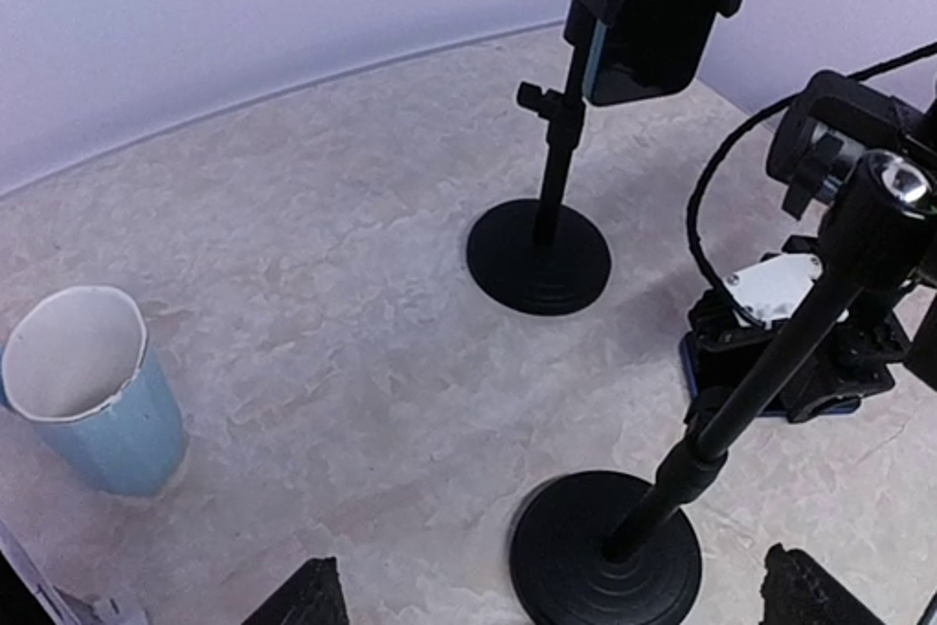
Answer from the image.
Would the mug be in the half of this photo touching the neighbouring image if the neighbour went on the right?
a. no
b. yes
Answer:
a.
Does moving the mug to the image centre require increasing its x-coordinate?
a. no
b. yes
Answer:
b.
